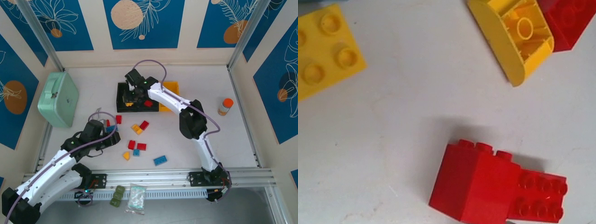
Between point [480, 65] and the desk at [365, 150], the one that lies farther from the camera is point [480, 65].
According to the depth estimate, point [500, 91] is 233mm from the camera.
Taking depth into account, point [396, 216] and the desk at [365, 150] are 42mm apart.
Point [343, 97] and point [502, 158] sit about 93mm from each other.
